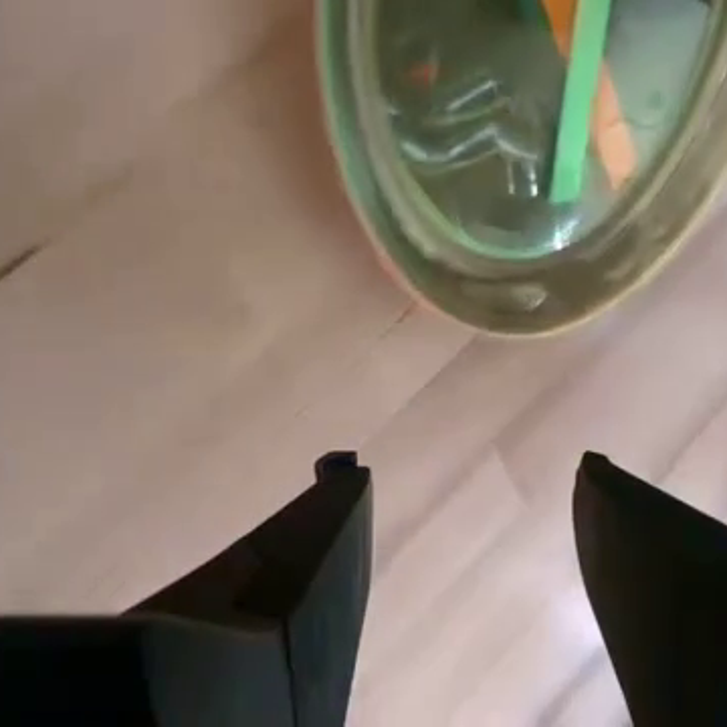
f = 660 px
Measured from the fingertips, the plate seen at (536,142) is 89 millimeters away.
